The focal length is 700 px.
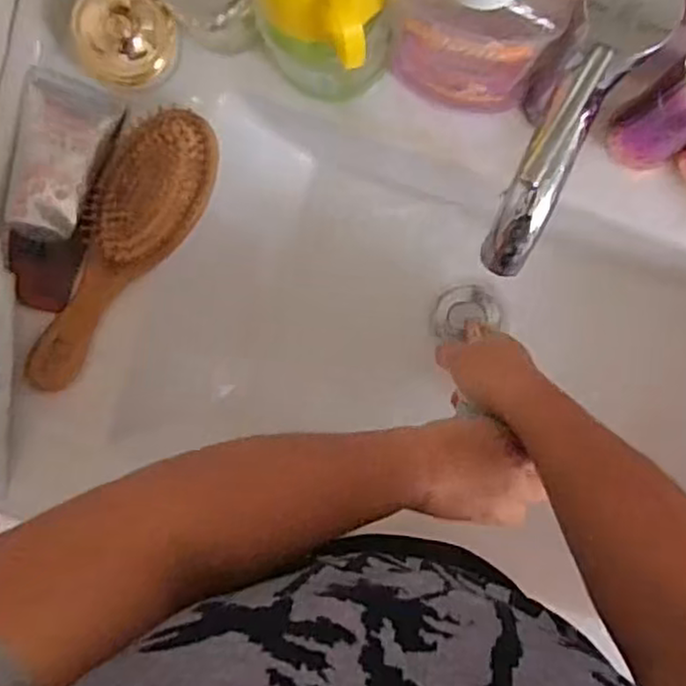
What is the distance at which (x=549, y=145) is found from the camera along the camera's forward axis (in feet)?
1.06

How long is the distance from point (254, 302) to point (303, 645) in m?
0.42

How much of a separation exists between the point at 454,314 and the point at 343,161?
17.0cm

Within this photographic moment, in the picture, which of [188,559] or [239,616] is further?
[188,559]

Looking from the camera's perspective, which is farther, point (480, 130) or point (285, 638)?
point (480, 130)

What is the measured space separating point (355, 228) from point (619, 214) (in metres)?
0.23

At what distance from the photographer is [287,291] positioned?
24.79 inches

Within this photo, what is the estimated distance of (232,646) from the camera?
0.731 ft

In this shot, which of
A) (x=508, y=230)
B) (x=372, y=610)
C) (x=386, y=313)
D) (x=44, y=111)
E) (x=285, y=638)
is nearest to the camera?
(x=285, y=638)

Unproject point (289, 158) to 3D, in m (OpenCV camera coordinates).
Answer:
(-0.041, -0.150, 0.581)

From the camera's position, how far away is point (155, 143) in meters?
0.50

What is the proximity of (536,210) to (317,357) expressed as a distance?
1.010ft

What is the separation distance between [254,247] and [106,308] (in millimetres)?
133

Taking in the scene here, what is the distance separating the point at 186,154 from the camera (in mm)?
502

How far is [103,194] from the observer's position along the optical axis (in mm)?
504

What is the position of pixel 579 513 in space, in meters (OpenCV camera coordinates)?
(0.139, 0.100, 0.401)

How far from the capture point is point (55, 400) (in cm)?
52.9

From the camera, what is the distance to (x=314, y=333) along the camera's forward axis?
65.0cm

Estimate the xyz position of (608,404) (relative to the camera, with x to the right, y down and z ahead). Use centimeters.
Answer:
(23.7, 5.5, 60.3)

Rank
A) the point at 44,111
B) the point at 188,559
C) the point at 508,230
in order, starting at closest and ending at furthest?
the point at 188,559, the point at 508,230, the point at 44,111

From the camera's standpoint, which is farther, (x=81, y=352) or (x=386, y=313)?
(x=386, y=313)

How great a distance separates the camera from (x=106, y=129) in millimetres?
513

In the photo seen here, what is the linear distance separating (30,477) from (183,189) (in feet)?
0.76
